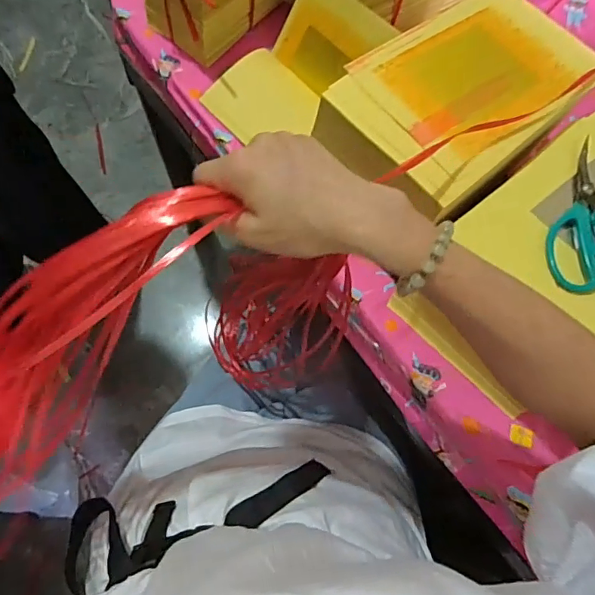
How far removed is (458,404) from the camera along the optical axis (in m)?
0.50

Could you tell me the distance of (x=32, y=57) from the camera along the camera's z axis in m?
1.45

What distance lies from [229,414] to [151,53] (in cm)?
48.7

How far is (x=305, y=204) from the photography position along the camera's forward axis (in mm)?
280

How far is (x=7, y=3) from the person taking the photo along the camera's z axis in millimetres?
1489

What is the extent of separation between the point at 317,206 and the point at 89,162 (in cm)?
135.3

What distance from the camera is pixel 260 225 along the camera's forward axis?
28.8 centimetres

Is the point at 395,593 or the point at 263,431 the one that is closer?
the point at 395,593

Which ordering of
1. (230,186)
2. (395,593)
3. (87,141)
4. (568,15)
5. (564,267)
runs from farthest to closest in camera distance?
(87,141) → (568,15) → (564,267) → (230,186) → (395,593)

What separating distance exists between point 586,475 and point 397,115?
0.32 metres

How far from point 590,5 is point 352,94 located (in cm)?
49.8

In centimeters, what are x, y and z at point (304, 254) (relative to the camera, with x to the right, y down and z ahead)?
(0.3, -2.7, 29.4)

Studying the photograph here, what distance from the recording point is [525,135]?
1.474ft

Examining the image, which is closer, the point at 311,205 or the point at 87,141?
the point at 311,205

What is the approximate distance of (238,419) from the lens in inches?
24.46

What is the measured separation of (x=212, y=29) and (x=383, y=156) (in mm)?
294

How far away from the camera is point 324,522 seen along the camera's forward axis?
449mm

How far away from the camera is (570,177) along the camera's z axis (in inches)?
18.44

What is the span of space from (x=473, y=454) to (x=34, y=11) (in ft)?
6.05

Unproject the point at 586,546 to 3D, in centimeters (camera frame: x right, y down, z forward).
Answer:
(16.9, 14.6, 30.9)

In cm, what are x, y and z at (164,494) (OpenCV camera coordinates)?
(-13.5, 19.6, 48.0)

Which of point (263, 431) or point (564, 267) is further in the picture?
point (263, 431)

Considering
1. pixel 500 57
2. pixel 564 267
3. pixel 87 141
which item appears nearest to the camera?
pixel 564 267
